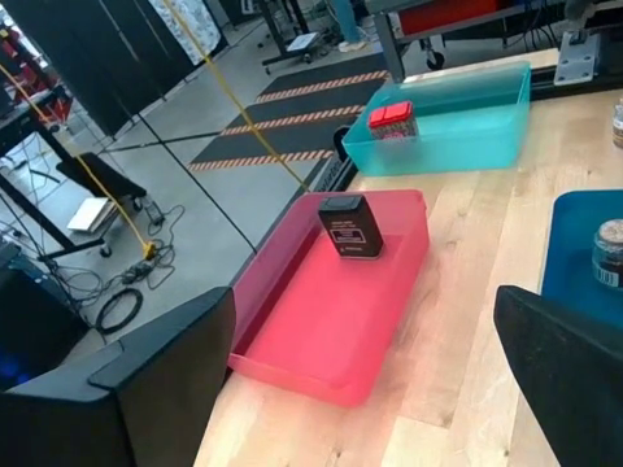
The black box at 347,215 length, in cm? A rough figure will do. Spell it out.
Nine centimetres.

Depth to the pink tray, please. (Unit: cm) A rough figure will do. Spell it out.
Fifty-one centimetres.

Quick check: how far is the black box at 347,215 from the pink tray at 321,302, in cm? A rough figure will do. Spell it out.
Eleven centimetres.

